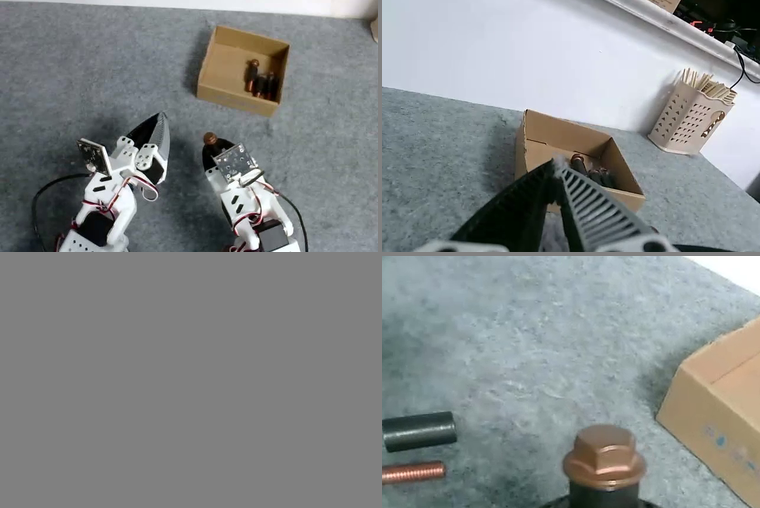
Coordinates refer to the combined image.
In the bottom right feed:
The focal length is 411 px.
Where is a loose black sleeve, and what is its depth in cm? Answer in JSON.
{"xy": [419, 431], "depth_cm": 21.7}
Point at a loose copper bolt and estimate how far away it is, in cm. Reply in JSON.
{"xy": [383, 478], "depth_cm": 20.3}
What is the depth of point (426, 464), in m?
0.211
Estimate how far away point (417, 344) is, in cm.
26.9
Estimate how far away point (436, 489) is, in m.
0.209
